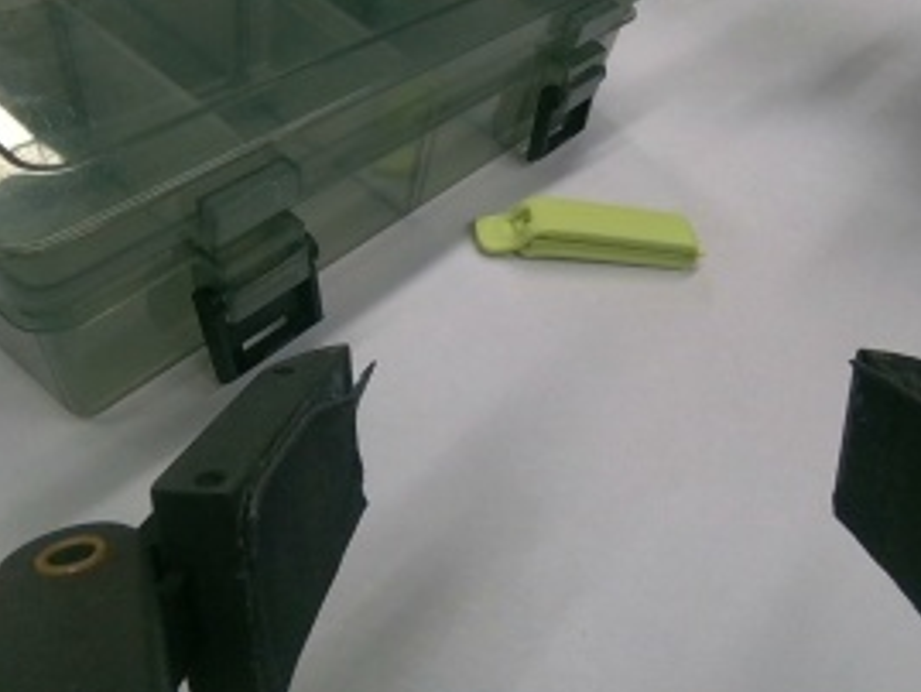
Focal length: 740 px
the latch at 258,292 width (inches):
1.0
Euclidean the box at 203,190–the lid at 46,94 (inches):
2.7
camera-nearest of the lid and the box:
box
